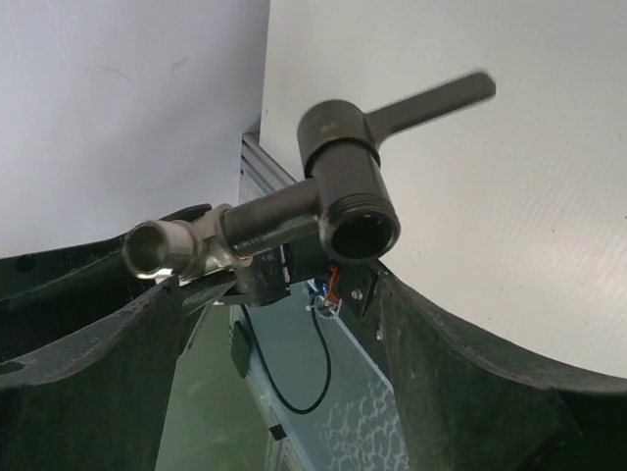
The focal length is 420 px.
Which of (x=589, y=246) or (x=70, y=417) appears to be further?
(x=589, y=246)

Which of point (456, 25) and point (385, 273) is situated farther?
point (385, 273)

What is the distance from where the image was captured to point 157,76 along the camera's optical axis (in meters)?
0.631

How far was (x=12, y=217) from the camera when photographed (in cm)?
63.6

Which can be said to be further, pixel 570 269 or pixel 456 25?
pixel 456 25

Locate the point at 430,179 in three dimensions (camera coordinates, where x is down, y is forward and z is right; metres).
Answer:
(-0.051, 0.393, 0.106)

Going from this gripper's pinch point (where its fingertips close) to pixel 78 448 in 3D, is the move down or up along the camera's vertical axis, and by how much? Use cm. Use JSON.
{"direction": "down", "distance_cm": 2.0}

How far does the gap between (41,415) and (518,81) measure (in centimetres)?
33.5

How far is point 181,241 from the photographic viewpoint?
0.470ft

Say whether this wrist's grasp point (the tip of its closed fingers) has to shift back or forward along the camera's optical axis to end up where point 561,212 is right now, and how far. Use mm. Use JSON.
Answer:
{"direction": "forward", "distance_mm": 146}

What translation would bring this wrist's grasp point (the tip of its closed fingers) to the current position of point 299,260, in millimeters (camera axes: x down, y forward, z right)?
(13, 362, -7)

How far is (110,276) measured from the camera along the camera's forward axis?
0.580 ft

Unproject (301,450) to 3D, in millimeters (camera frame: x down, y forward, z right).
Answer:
(397, 776, -23)

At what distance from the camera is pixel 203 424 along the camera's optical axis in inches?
59.98

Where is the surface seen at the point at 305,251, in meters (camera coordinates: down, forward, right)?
(0.020, 0.515, -0.011)

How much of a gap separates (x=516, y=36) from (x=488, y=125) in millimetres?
62

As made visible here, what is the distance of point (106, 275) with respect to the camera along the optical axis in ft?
0.575

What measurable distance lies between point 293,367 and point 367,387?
23.9 cm

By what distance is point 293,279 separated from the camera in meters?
0.523

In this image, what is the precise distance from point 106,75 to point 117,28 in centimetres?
6.6

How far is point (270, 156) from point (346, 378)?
14.06 inches

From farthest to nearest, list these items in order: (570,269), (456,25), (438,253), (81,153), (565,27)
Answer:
(81,153), (438,253), (456,25), (570,269), (565,27)

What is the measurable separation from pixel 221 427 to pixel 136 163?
1235mm

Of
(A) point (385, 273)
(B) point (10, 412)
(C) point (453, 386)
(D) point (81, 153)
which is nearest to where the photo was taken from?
(B) point (10, 412)

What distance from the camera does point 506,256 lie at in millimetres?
339

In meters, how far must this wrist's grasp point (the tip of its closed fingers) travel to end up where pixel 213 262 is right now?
0.028

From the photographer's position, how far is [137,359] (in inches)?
3.82
